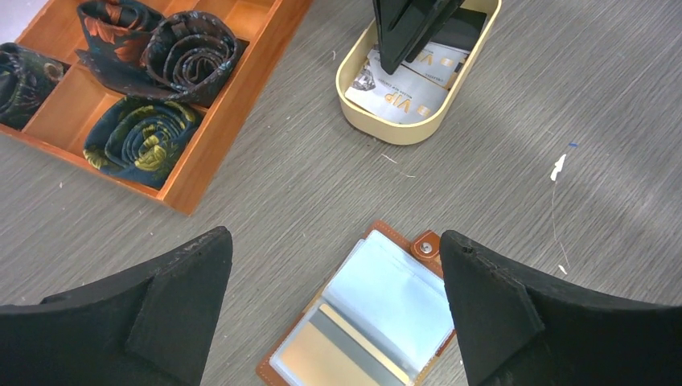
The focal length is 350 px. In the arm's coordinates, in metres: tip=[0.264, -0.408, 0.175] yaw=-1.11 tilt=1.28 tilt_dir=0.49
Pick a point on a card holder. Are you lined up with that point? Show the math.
Card holder: at (330, 338)
Where the gripper would land if it went straight down: (356, 285)
Gap right in the picture ≈ -0.020 m
Gap up in the picture ≈ -0.039 m
Picture right, in the arm's axes = (cos(yaw), sin(yaw)) = (cos(-1.11), sin(-1.11)) = (0.445, -0.896)
Picture up, in the arm's axes = (-sin(yaw), cos(yaw)) = (0.896, 0.445)
Move = gap right * picture right + gap up * picture up = -0.020 * (0.445, -0.896) + (-0.039) * (0.896, 0.445) = (-0.044, 0.001) m
New position = tip + move = (0.264, -0.408) + (-0.044, 0.001) = (0.220, -0.407) m
Distance to move = sqrt((-0.044)^2 + 0.001^2) = 0.044 m
Lined up (within 0.02 m)? 0.044 >= 0.02, so no
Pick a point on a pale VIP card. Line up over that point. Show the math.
Pale VIP card: at (401, 96)
Where the gripper would land if it went straight down: (356, 285)
Gap right in the picture ≈ 0.047 m
Gap up in the picture ≈ 0.171 m
Picture right, in the arm's axes = (cos(yaw), sin(yaw)) = (cos(-1.11), sin(-1.11)) = (0.445, -0.896)
Picture up, in the arm's axes = (-sin(yaw), cos(yaw)) = (0.896, 0.445)
Move = gap right * picture right + gap up * picture up = 0.047 * (0.445, -0.896) + 0.171 * (0.896, 0.445) = (0.174, 0.034) m
New position = tip + move = (0.264, -0.408) + (0.174, 0.034) = (0.438, -0.374) m
Distance to move = sqrt(0.174^2 + 0.034^2) = 0.177 m
Already lined up (within 0.02 m)? 0.177 >= 0.02, so no
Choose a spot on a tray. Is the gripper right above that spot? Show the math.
Tray: at (86, 102)
Where the gripper would land if it went straight down: (356, 285)
Gap right in the picture ≈ -0.283 m
Gap up in the picture ≈ 0.193 m
Picture right, in the arm's axes = (cos(yaw), sin(yaw)) = (cos(-1.11), sin(-1.11)) = (0.445, -0.896)
Picture up, in the arm's axes = (-sin(yaw), cos(yaw)) = (0.896, 0.445)
Move = gap right * picture right + gap up * picture up = -0.283 * (0.445, -0.896) + 0.193 * (0.896, 0.445) = (0.047, 0.339) m
New position = tip + move = (0.264, -0.408) + (0.047, 0.339) = (0.311, -0.069) m
Distance to move = sqrt(0.047^2 + 0.339^2) = 0.342 m
Lined up (within 0.02 m)? 0.342 >= 0.02, so no
